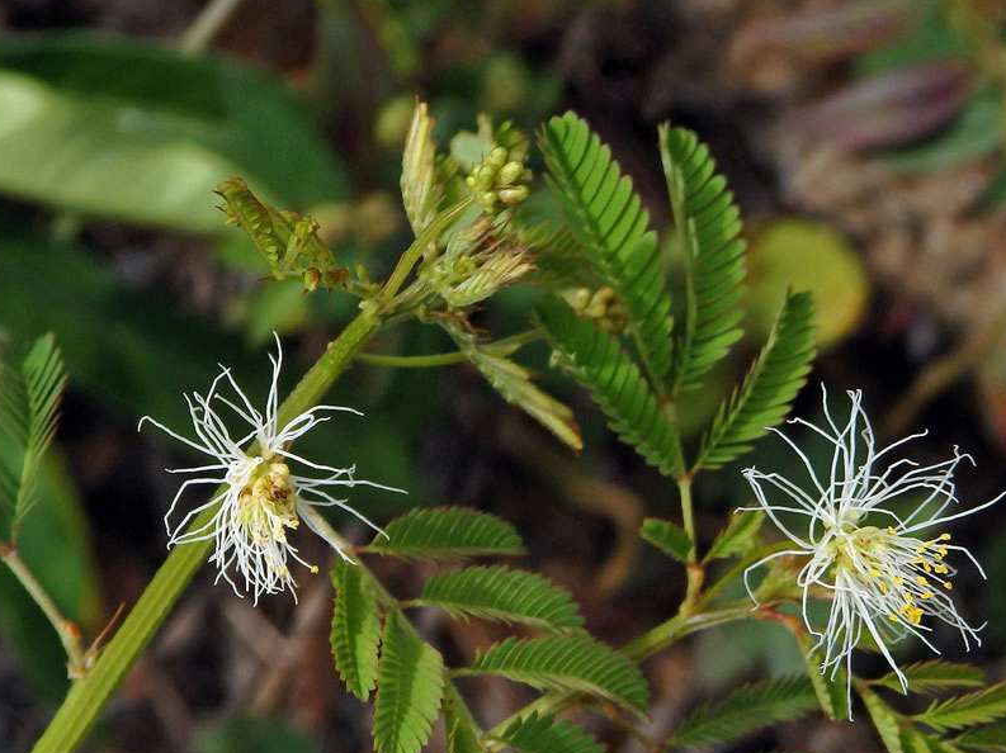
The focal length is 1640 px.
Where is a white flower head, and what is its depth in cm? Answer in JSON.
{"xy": [869, 539], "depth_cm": 13.6}
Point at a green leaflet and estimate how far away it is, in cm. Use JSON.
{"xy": [612, 235], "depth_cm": 13.6}
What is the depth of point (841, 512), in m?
0.138
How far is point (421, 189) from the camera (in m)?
0.125
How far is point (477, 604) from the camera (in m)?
0.135
